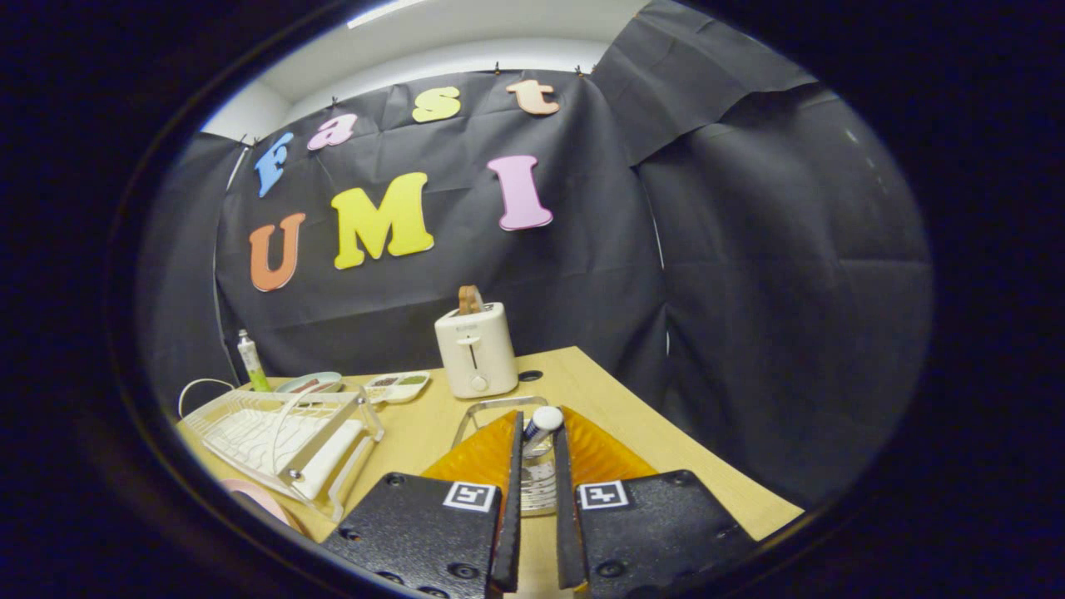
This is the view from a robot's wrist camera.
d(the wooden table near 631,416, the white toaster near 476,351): 265 millimetres
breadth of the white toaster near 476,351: 124 millimetres
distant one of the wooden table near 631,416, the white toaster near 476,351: the white toaster
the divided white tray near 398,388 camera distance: 504 millimetres
